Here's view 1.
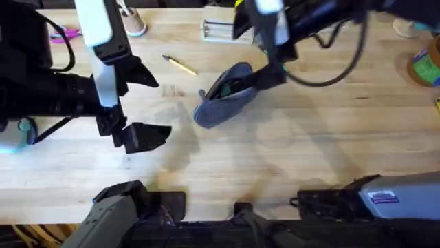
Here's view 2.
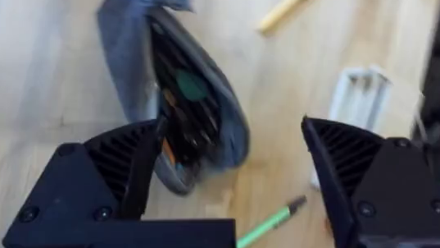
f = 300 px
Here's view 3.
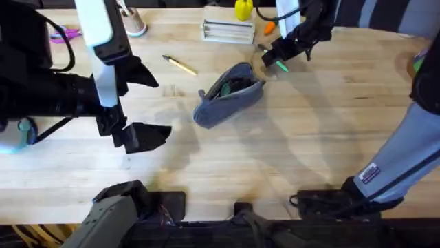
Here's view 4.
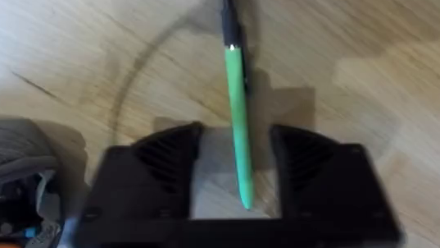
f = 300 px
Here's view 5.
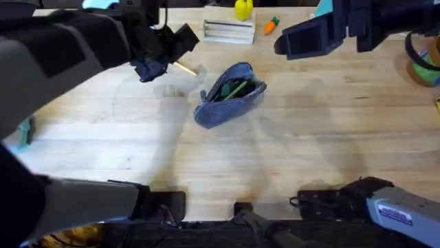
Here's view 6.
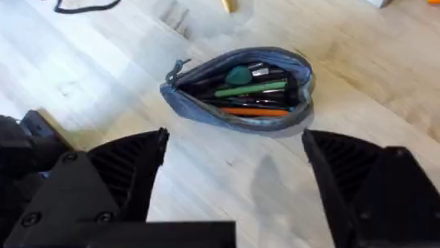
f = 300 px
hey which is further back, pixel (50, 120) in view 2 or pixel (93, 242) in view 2 The farther one is pixel (50, 120) in view 2.
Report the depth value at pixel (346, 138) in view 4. Close to 0.213 meters.
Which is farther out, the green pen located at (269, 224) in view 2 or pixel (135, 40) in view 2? Farther: the green pen located at (269, 224) in view 2
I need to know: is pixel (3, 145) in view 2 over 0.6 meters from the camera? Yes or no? no
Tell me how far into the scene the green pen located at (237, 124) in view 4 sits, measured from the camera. I'd estimate 0.203 meters.
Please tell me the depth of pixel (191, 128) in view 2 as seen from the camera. Roughly 0.351 meters.
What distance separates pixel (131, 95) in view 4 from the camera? About 0.210 meters.
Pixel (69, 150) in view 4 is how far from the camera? Roughly 0.221 meters from the viewpoint.
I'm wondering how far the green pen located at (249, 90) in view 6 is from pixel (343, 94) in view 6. Around 0.144 meters, point to point.
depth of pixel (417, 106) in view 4 Roughly 0.206 meters.
